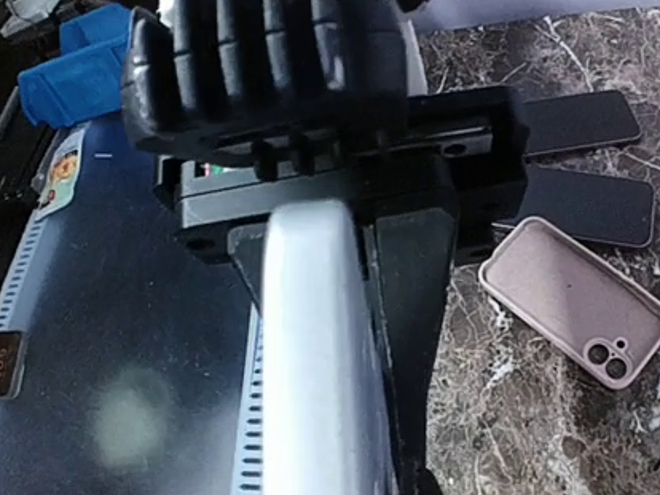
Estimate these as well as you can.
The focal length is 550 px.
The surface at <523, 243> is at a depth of 42.9 cm.
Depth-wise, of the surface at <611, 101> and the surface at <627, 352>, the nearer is the surface at <627, 352>.
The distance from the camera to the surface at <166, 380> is 46.8 cm.
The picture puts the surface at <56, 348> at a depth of 53.0 cm.
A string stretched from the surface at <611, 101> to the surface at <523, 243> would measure 19.3 cm.
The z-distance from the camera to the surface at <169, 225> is 57.4 cm.
